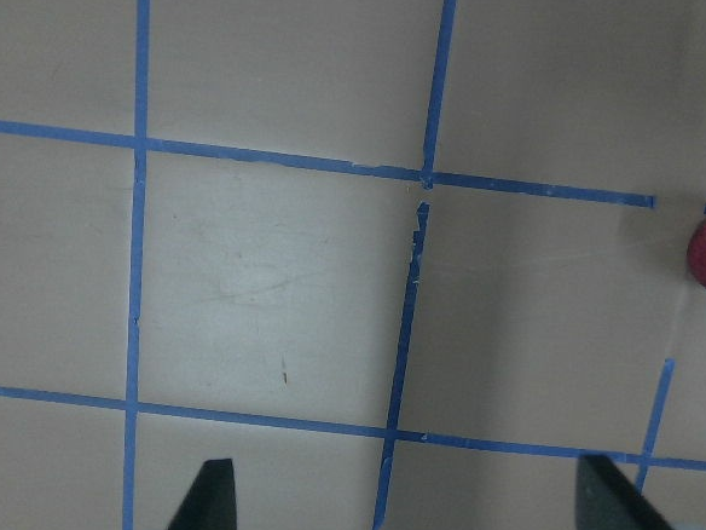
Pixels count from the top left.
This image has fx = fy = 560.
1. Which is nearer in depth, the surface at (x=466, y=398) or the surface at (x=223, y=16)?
surface at (x=223, y=16)
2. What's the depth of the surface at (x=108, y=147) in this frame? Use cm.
46.9
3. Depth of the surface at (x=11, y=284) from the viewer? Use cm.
49.6
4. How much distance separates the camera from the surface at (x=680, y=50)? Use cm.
44.3
